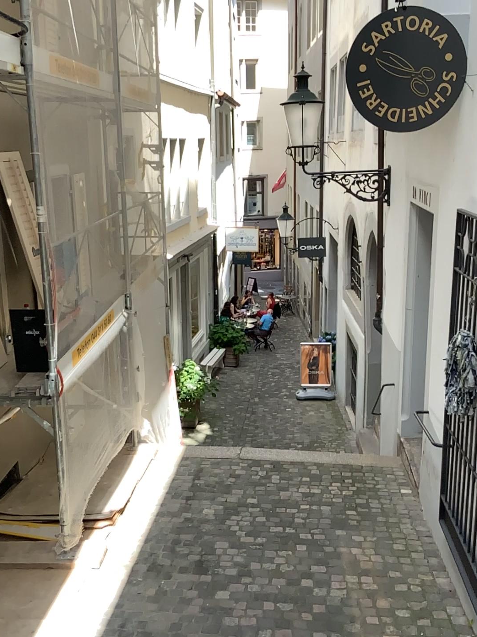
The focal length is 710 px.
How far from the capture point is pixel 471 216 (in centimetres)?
410

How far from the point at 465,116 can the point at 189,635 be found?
3.35 metres

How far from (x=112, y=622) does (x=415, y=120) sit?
3192 mm

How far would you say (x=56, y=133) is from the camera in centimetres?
459

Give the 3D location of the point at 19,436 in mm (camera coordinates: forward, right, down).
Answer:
(4889, -1503, 809)

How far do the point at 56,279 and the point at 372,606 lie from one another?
2.87 m

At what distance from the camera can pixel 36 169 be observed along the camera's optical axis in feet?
15.1

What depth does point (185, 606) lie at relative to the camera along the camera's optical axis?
421cm

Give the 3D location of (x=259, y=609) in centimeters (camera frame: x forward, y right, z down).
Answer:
(418, 12, 172)

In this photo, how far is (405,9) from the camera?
360 cm

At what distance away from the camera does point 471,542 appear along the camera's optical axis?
3.99 metres

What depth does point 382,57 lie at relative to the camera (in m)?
3.60

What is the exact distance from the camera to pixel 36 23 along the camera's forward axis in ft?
13.9

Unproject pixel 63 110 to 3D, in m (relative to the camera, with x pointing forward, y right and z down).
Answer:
(4.64, -1.14, -1.35)

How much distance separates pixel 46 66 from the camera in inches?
174
